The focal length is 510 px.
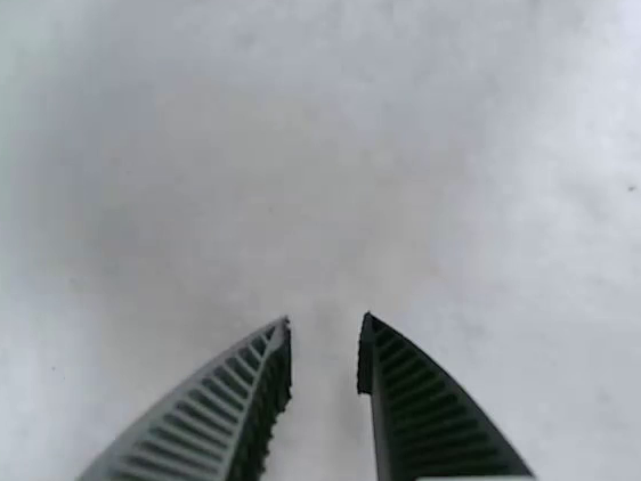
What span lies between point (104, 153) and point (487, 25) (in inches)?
5.57

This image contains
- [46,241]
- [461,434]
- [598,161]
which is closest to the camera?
[461,434]

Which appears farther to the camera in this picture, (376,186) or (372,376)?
(376,186)

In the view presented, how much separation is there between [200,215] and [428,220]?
3.11 inches

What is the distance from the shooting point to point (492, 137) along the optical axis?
0.503 feet

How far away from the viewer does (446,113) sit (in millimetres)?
158

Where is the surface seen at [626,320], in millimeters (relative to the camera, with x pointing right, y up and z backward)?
(82, -22, -139)

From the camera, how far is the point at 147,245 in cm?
18.7

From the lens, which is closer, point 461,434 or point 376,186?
point 461,434

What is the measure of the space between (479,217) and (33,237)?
167 millimetres

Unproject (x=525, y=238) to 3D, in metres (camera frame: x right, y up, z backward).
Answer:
(0.059, 0.000, -0.148)

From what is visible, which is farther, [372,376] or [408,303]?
[408,303]

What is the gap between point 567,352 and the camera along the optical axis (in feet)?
0.466

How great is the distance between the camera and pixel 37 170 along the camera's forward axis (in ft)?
0.673

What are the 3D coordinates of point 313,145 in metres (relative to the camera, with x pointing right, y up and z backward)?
(-0.002, 0.032, -0.170)

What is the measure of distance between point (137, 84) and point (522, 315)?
155 millimetres

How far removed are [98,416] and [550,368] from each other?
153 millimetres

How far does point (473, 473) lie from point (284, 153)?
0.401 feet

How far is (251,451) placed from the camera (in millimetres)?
99

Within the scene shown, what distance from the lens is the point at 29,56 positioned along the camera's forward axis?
21.0 centimetres

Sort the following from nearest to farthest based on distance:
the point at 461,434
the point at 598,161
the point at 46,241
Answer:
the point at 461,434 → the point at 598,161 → the point at 46,241

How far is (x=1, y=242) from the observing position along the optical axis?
0.679ft

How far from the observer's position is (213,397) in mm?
104
